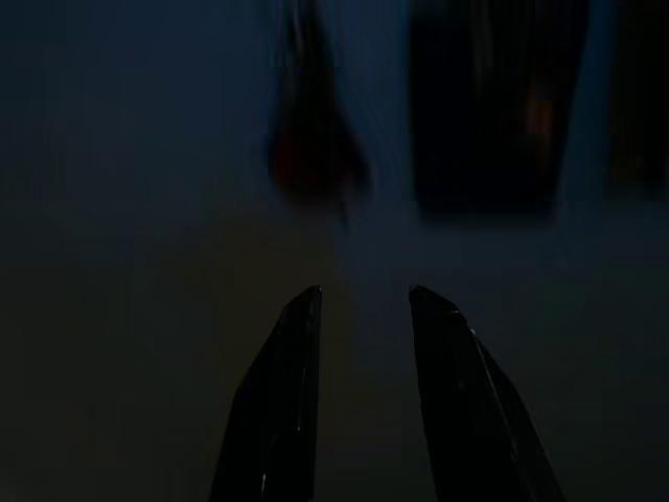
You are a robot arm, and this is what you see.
From the viewpoint of this photo, the point at (x=551, y=480) is 6 cm away.
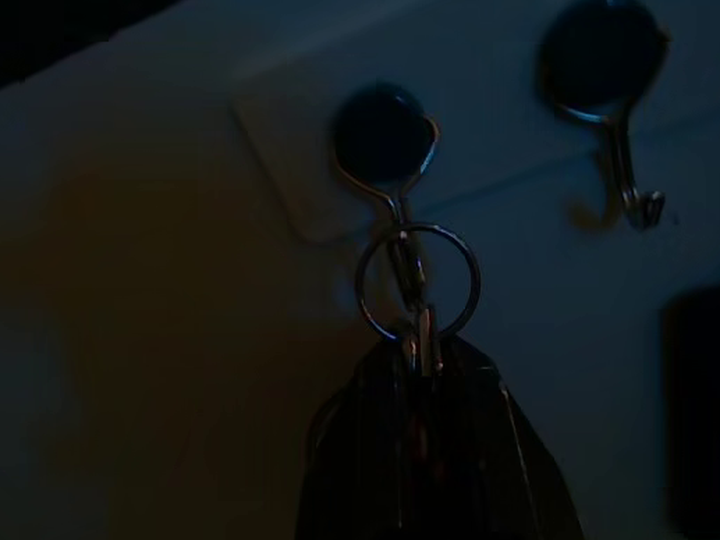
From the viewpoint of this photo, the point at (x=386, y=237) is 11 cm away.
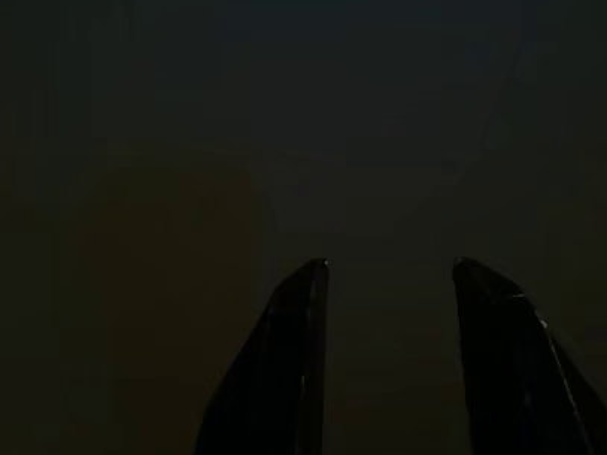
From the viewpoint of this photo, the point at (x=296, y=279) is 10 cm away.
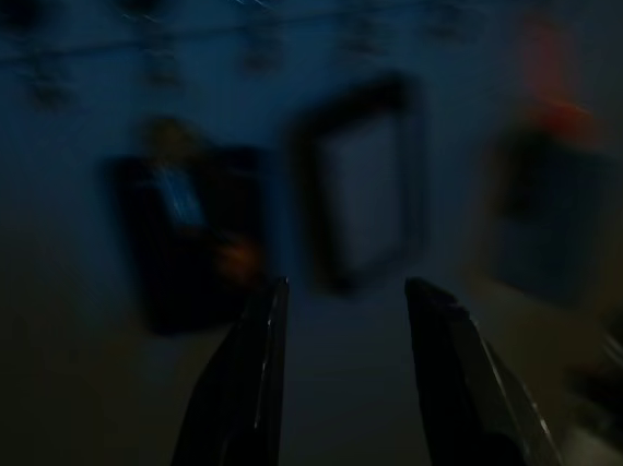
From the viewpoint of this photo, the point at (x=444, y=300) is 10 cm away.
